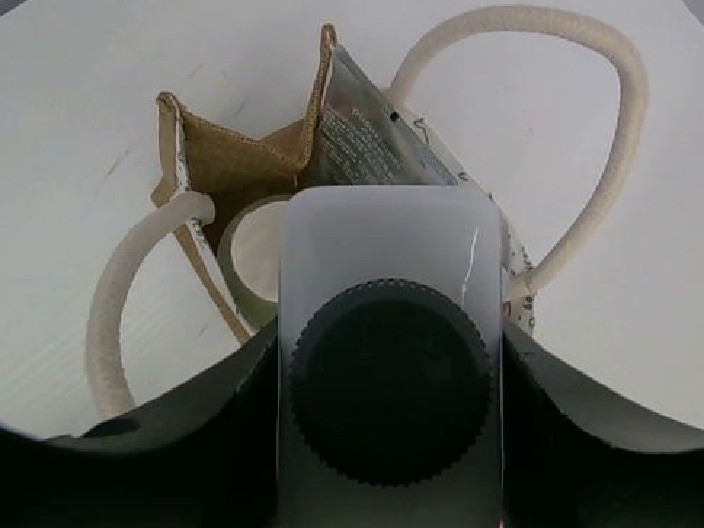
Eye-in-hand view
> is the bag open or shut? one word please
open
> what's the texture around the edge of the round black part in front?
small ridges all around
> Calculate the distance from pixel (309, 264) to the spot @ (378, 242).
1.4 cm.
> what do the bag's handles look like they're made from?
thick soft rope
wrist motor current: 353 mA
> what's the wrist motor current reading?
353 mA
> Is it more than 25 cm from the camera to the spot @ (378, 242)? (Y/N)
N.
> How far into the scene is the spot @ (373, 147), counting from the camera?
25.7 cm.
